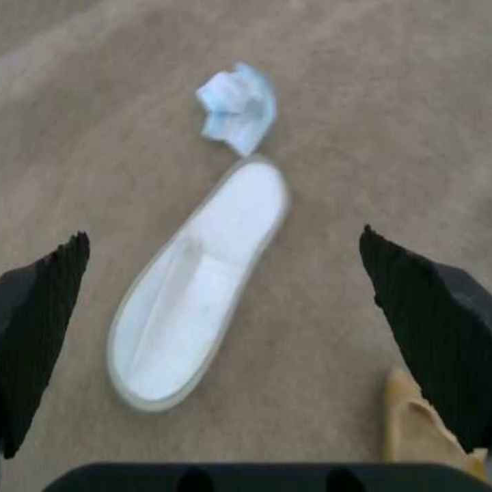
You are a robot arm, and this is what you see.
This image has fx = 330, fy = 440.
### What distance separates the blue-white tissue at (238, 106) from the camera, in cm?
Depth: 50.3 centimeters.

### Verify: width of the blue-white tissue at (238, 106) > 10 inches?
No

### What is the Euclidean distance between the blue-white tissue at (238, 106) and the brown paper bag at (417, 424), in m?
Estimated: 0.373 meters.

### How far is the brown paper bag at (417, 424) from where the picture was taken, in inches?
About 12.4 inches.

